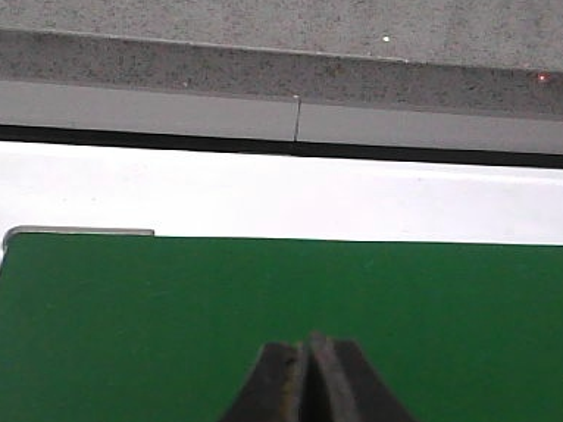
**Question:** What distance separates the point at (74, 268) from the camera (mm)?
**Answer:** 383 millimetres

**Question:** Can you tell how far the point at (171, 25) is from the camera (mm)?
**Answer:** 550 millimetres

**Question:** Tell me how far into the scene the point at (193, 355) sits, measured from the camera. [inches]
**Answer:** 13.6 inches

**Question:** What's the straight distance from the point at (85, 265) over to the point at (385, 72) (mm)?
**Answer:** 281 millimetres

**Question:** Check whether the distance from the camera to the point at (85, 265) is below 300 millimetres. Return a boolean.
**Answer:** false

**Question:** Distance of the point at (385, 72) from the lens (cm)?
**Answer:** 55.1 centimetres

